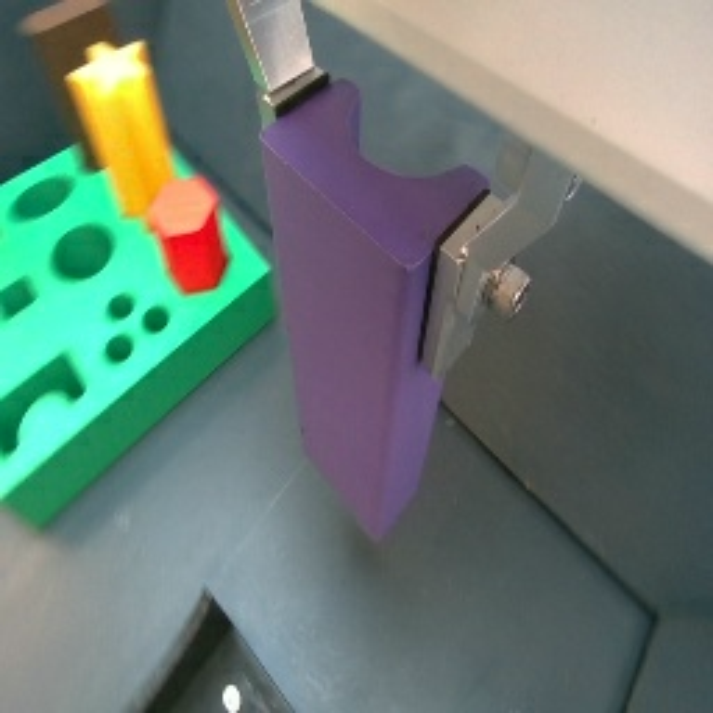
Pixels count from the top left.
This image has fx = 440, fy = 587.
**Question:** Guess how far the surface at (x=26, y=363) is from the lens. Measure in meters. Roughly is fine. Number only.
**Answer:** 0.32

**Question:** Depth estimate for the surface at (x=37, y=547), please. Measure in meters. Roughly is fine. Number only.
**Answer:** 0.32

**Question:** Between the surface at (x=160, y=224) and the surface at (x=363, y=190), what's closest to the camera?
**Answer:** surface at (x=363, y=190)

